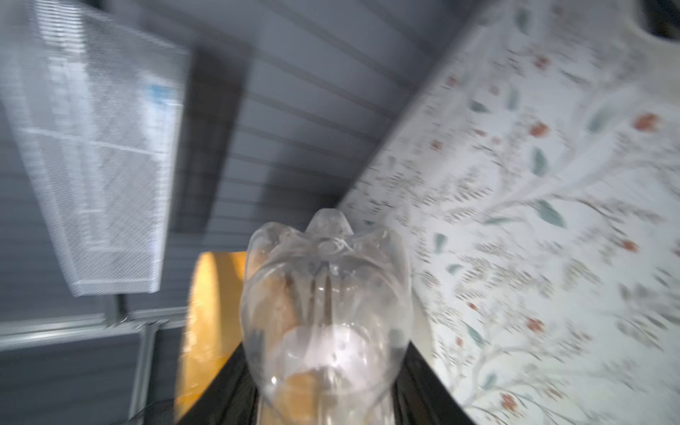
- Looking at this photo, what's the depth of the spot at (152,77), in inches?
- 9.0 inches
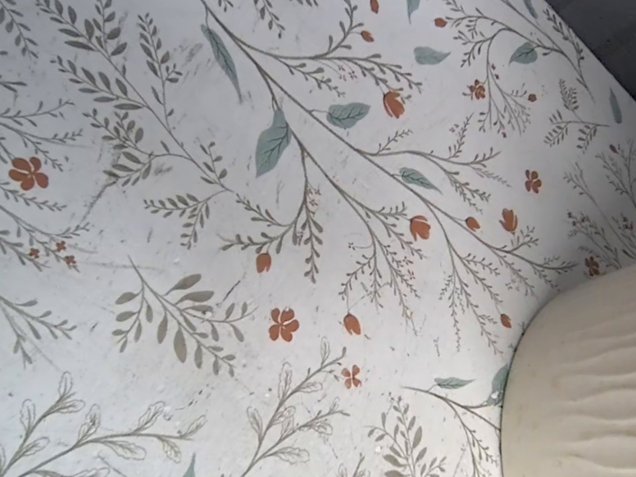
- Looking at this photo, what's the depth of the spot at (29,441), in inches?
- 8.8 inches
